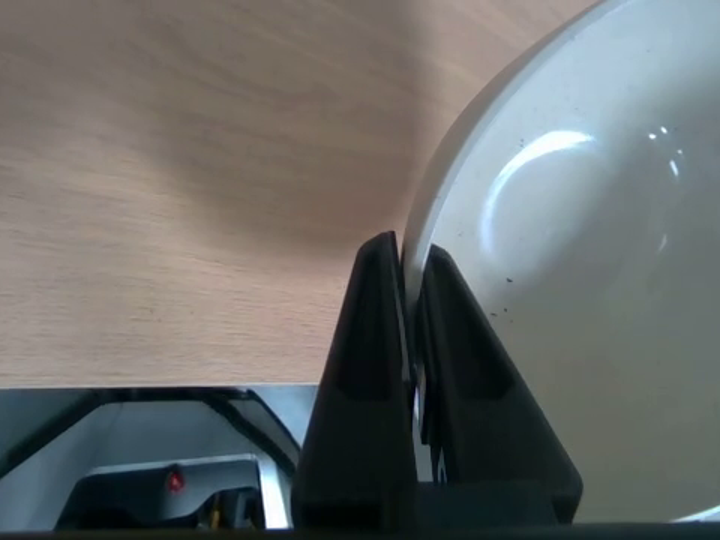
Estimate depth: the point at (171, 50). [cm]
14.7
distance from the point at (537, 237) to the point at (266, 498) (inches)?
29.3
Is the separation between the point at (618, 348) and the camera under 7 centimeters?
nope
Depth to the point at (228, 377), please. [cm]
15.8
